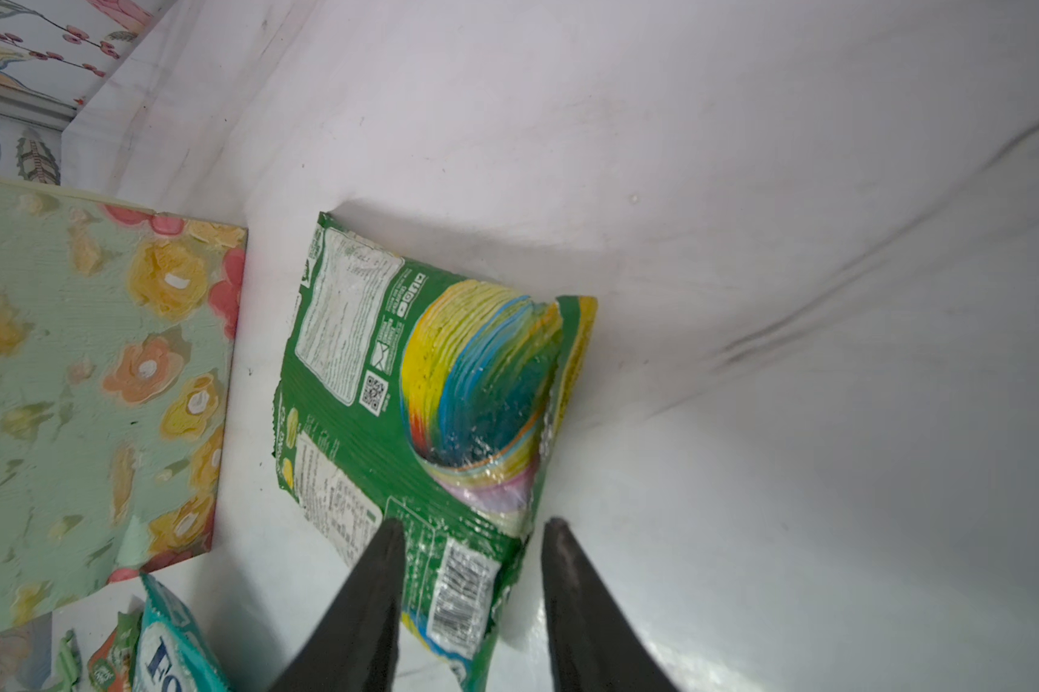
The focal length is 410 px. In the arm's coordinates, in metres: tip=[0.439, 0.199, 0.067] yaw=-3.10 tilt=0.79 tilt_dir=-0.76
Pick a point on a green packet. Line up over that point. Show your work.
Green packet: at (429, 365)
Where the gripper would land: (513, 506)
Gap right in the picture: about -0.027 m
Gap up in the picture: about 0.036 m
Picture right, in the arm's axes = (cos(yaw), sin(yaw)) = (cos(-3.10), sin(-3.10)) = (-0.999, -0.042)
Picture up, in the arm's axes = (-sin(yaw), cos(yaw)) = (0.042, -0.999)
Move = gap right * picture right + gap up * picture up = -0.027 * (-0.999, -0.042) + 0.036 * (0.042, -0.999) = (0.028, -0.035) m
Target = tip + move = (0.439, 0.199) + (0.028, -0.035) = (0.467, 0.164) m
Length of the move = sqrt(0.028^2 + (-0.035)^2) = 0.045 m
Lined up before the move (within 0.02 m)? 0.045 >= 0.02, so no
